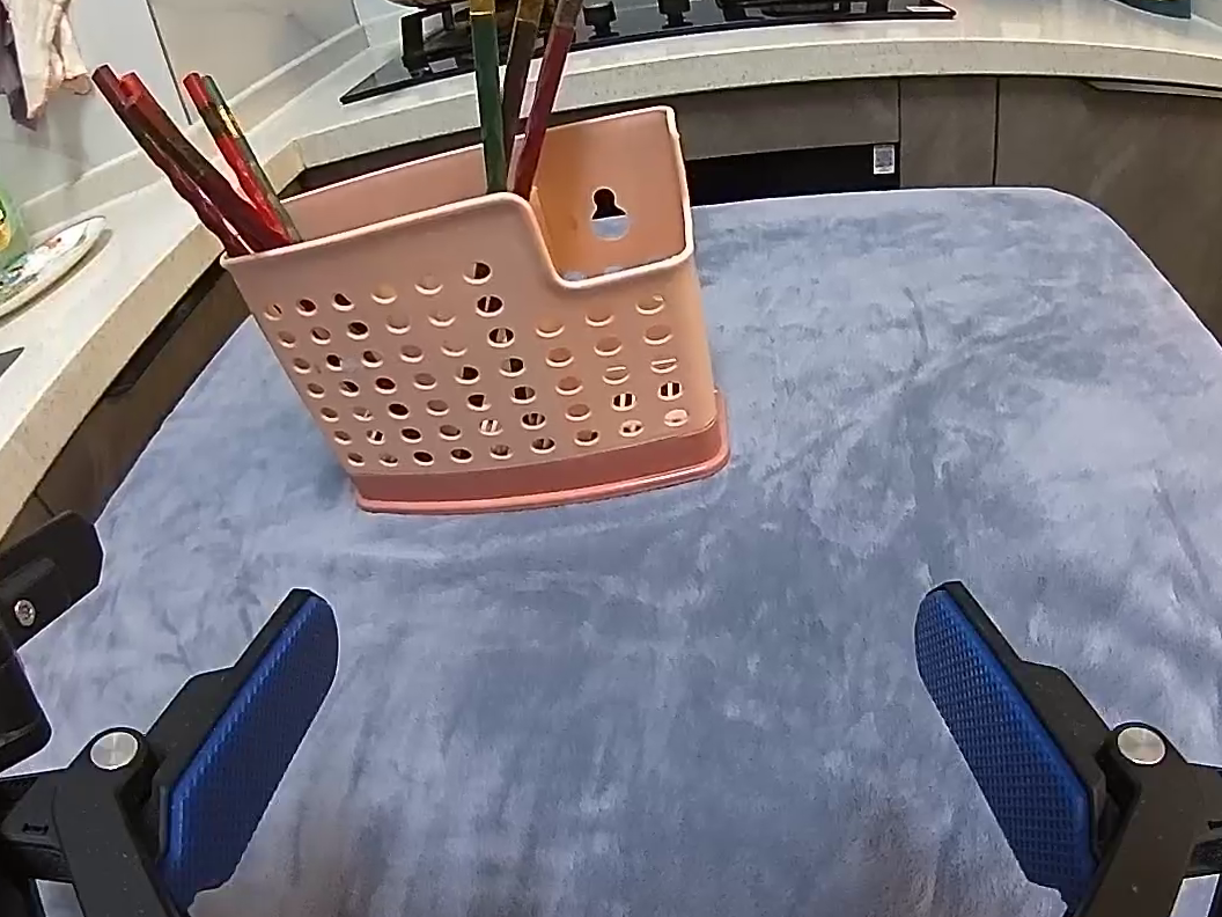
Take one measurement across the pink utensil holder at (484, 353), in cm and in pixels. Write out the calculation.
Actual span ≈ 15.8 cm
Opposite edges: (442, 155), (511, 508)
Span in pixels = √((511 − 442)² + (508 − 155)²) = 360 px
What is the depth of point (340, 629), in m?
0.281
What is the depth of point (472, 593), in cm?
28.5
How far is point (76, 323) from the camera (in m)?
0.452
